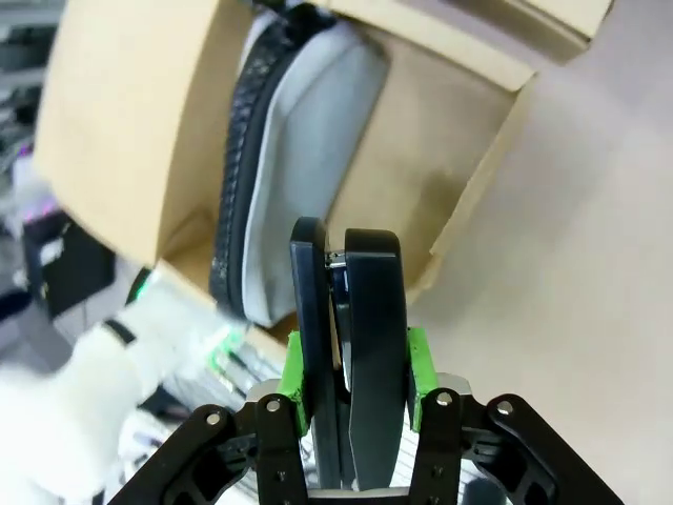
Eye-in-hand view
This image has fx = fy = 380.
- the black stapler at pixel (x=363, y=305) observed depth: 118 mm
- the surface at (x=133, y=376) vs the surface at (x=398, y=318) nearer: the surface at (x=398, y=318)
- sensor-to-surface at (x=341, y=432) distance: 135 mm
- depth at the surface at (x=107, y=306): 2232 mm
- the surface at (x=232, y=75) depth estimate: 246 mm
